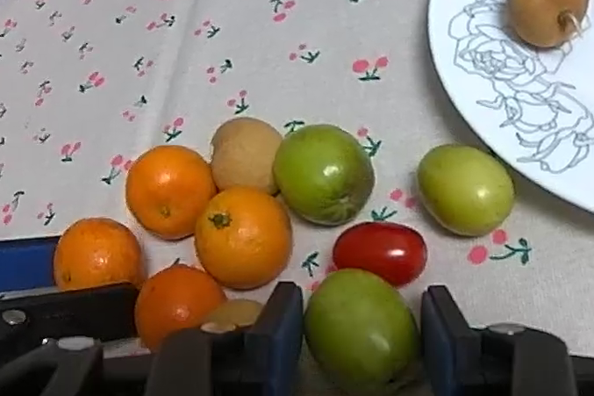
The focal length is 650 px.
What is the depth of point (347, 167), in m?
0.20
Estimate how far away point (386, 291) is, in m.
0.14
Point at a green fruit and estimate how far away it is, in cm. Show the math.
Pixel: (362, 331)
Edge pixels: (325, 277), (398, 388)
Span in the image = sqrt((398 - 325)**2 + (388 - 277)**2) = 133 px
Physical span ~ 3.0 cm
Distance = focal length * physical span / span in the image = 650 * 3.0 / 133 = 14.7 cm
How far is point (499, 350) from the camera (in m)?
0.10
